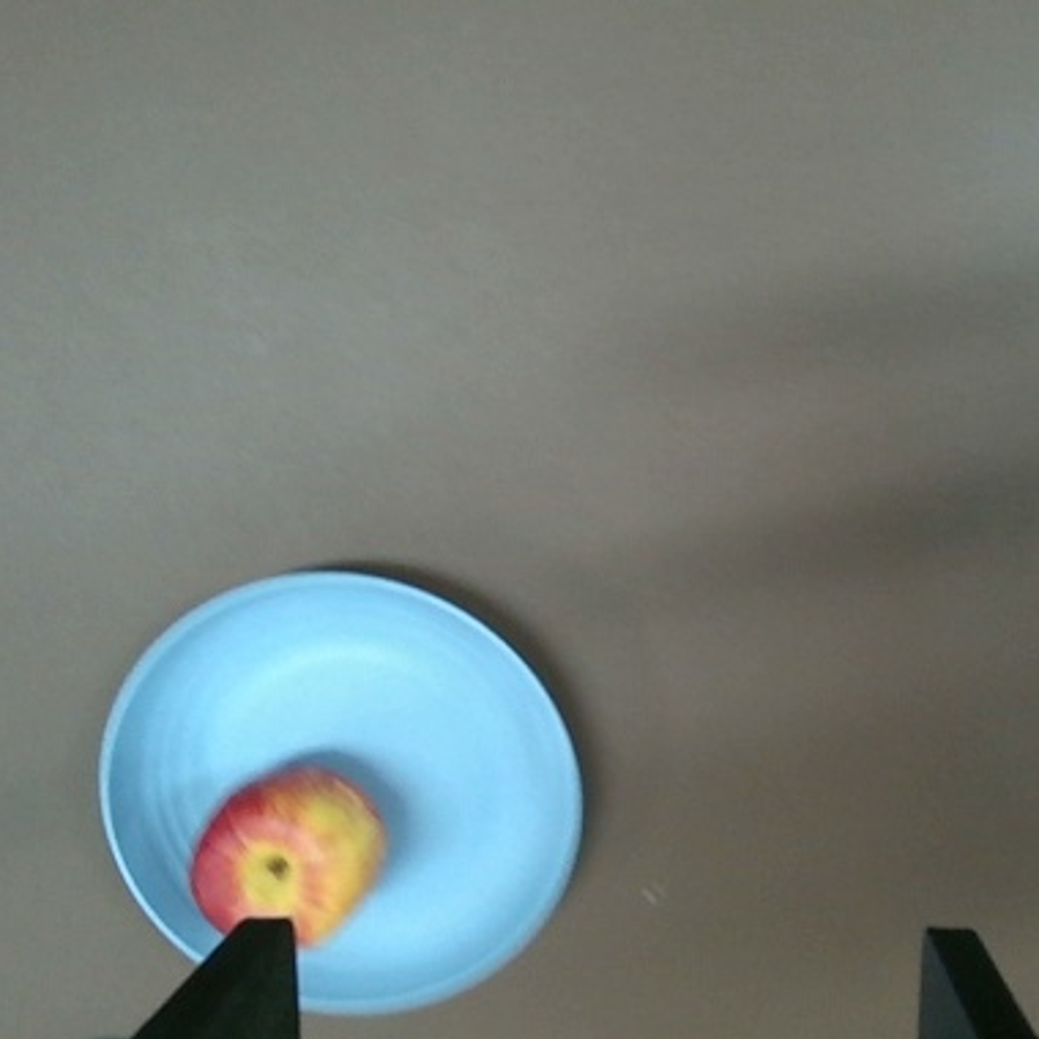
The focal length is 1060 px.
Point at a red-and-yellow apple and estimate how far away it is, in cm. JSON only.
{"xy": [291, 848], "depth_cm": 41.2}
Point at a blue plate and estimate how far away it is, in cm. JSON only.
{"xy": [370, 679], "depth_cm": 45.2}
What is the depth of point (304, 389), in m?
0.428
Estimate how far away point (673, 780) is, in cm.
47.7
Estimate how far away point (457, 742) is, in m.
0.460
